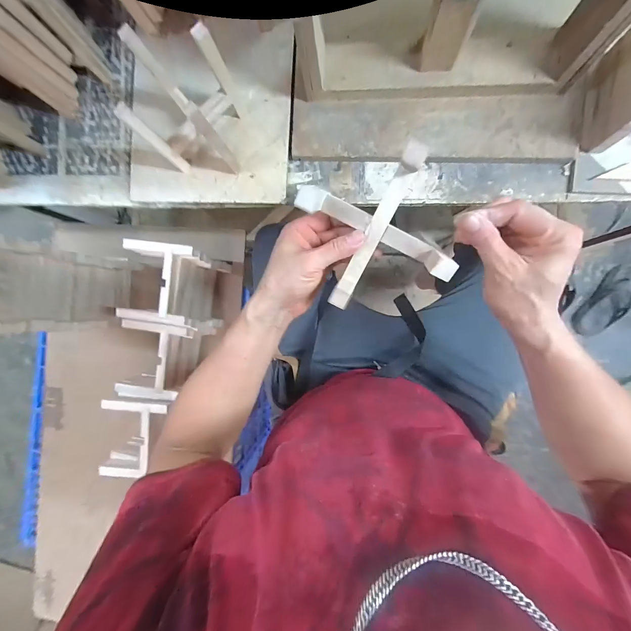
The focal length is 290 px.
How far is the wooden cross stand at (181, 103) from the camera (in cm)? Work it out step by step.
Opposite edges: (117, 32), (235, 172)
Physical span ≈ 28.6 cm
Span in pixels = √((235 − 117)² + (172 − 32)²) = 183 px
Distance from the camera = focal length × physical span / span in pixels = 290 × 28.6 / 183 = 45.3 cm
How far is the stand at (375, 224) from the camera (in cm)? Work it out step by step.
Opposite edges: (410, 139), (447, 281)
Physical span ≈ 15.0 cm
Span in pixels = √((447 − 410)² + (281 − 139)²) = 147 px
Distance from the camera = focal length × physical span / span in pixels = 290 × 15.0 / 147 = 29.6 cm
